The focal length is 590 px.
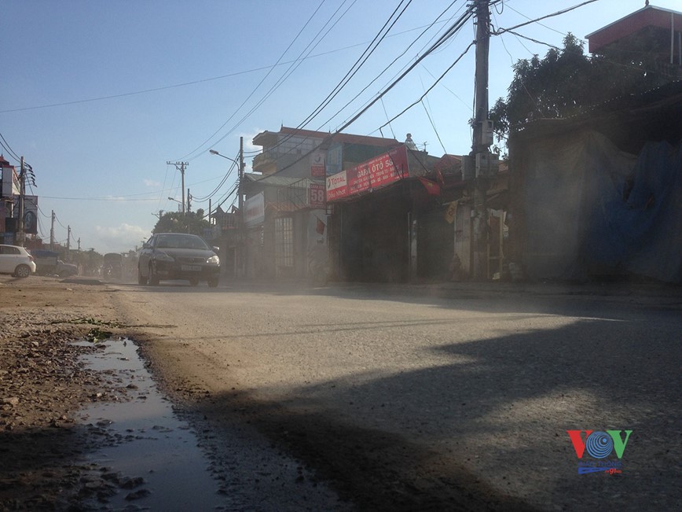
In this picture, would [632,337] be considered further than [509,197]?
No

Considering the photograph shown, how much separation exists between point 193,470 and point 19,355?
299 cm

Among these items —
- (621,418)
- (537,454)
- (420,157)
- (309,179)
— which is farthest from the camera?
(309,179)

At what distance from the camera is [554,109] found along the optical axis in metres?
21.0

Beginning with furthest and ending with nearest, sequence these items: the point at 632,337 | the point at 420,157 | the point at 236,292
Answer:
the point at 420,157, the point at 236,292, the point at 632,337

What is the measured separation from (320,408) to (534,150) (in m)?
13.4

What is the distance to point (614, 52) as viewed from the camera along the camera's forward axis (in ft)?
68.3

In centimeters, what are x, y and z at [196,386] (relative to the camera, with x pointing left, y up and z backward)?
(90, -82, -368)

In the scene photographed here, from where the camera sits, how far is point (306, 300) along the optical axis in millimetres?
11586

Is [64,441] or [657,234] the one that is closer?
[64,441]

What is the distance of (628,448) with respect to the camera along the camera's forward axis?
2557 millimetres

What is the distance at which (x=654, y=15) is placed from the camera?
82.7 feet

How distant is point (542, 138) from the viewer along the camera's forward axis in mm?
14852

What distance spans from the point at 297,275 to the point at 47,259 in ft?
58.9

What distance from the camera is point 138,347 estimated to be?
208 inches

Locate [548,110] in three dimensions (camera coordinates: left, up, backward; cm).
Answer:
(-744, 520, -2103)

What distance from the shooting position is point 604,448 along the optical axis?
2.55 m

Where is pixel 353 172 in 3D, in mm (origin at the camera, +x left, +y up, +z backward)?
(-526, 3595, -25359)

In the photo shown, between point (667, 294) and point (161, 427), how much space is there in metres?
9.86

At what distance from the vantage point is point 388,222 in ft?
77.0

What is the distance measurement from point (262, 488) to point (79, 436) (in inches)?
42.5

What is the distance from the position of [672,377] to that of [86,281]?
2139 centimetres

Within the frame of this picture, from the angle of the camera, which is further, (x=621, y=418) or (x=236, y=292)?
(x=236, y=292)
